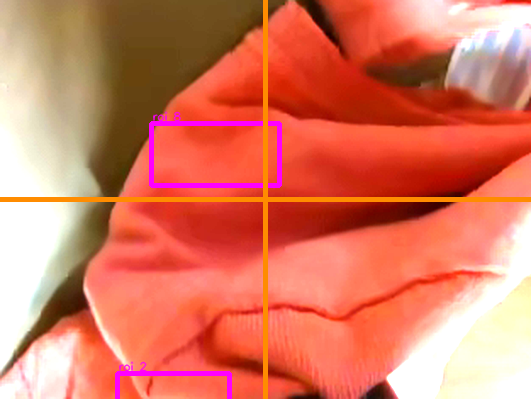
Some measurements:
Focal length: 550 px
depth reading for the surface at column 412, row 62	7.4 inches
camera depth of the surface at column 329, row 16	7.3 inches
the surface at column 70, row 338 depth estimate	6.6 inches
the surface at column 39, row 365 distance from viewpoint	6.6 inches
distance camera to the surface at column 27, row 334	7.1 inches
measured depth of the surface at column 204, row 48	7.0 inches
